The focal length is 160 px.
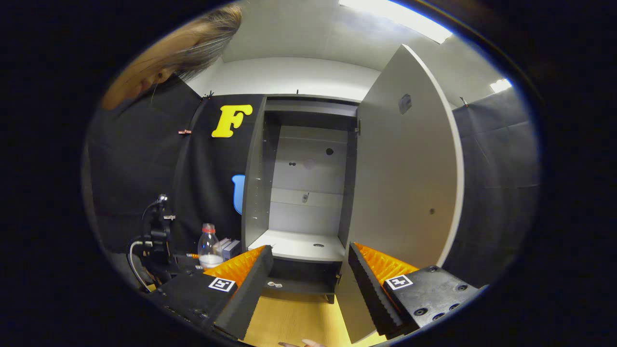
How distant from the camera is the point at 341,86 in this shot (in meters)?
1.067

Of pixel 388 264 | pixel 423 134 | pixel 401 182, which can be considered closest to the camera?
pixel 388 264

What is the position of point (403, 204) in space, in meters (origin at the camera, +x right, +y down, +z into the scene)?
(0.132, 0.044, 0.188)

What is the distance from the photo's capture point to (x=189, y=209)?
0.809 metres

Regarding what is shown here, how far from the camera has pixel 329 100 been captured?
47.5cm

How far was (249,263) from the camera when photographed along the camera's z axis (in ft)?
0.338

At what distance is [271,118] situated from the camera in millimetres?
579

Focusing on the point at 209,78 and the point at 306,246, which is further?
the point at 209,78

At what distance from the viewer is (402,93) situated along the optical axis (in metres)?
0.187

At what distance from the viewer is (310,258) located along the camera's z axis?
42.5cm

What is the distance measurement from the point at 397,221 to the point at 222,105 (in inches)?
51.15

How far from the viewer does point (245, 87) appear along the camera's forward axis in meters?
1.027

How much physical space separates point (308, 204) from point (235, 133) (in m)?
0.710

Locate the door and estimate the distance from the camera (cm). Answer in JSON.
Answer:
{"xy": [405, 183], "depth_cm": 19.0}

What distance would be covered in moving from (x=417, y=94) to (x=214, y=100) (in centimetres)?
135.0

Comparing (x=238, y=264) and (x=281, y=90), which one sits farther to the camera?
(x=281, y=90)

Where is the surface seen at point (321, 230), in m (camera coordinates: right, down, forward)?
(0.052, 0.270, 0.651)

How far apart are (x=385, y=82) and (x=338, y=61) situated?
1.456 m
